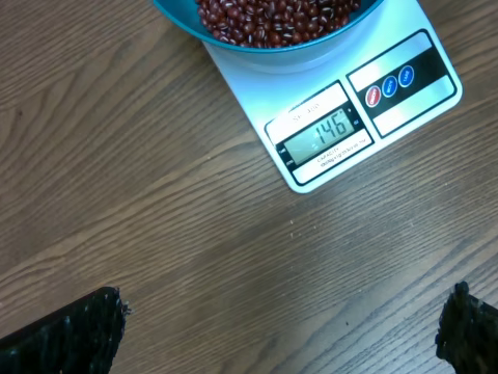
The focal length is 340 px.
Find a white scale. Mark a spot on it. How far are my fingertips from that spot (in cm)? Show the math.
Where the fingertips would meet: pixel (284, 307), depth ~ 9.5 cm
White scale: pixel (329, 110), depth ~ 25.6 cm
Forward = object depth - fingertip depth = 25.6 - 9.5 = 16.1 cm
Right of the fingertips ~ 3.2 cm
Down from the fingertips ~ -9.3 cm
Distance = sqrt(forward**2 + right**2 + down**2) = sqrt(16.1**2 + 3.2**2 + (-9.3)**2) = 18.9 cm
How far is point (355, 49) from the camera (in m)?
0.250
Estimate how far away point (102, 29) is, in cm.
28.6
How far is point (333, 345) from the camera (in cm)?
28.3
